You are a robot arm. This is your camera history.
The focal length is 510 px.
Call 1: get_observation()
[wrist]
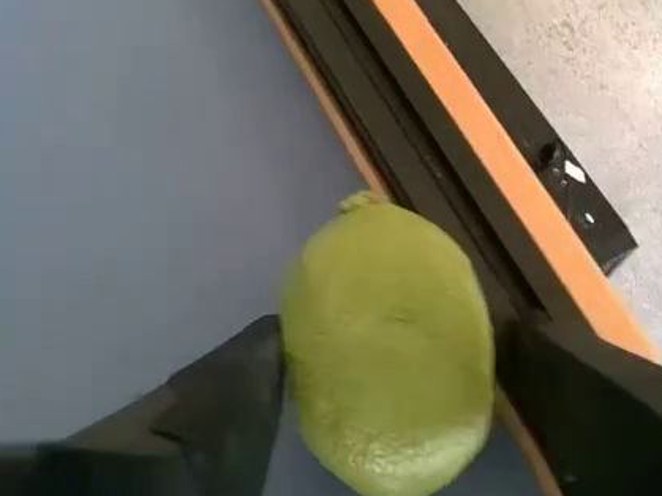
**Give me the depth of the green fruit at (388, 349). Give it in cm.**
Approximately 9.2 centimeters

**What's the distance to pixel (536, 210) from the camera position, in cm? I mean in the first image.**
Approximately 11.2 centimeters

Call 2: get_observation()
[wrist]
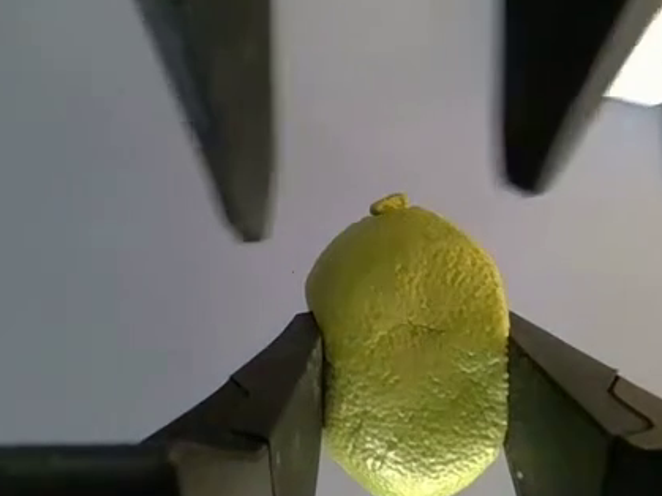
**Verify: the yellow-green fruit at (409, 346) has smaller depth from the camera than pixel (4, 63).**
Yes

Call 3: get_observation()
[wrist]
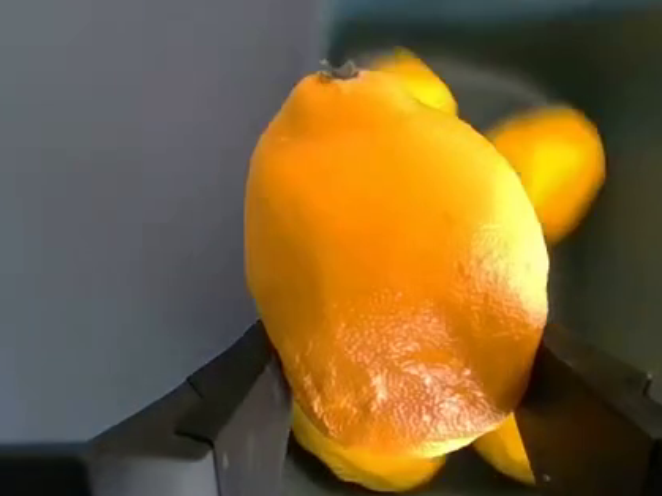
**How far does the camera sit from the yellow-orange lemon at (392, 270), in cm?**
Approximately 7.7 centimeters

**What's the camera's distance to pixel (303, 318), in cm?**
Approximately 8.0 centimeters

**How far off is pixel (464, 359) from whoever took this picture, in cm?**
Approximately 7.9 centimeters

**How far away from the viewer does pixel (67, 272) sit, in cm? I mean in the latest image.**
Approximately 21.3 centimeters

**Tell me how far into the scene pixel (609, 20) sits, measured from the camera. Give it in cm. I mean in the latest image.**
Approximately 19.1 centimeters

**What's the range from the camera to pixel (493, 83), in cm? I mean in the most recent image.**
Approximately 23.1 centimeters

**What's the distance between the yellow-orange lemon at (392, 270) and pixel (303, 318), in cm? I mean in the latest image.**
Approximately 1.6 centimeters

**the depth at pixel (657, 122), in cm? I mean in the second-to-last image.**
Approximately 40.1 centimeters

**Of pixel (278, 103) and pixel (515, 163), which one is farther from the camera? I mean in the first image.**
Pixel (278, 103)

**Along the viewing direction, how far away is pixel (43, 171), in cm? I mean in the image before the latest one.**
Approximately 20.5 centimeters

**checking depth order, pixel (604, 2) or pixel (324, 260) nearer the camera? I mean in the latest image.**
Pixel (324, 260)

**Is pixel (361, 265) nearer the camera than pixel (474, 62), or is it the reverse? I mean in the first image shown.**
Pixel (361, 265)

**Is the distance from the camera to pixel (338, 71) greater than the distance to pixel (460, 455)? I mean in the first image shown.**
Yes

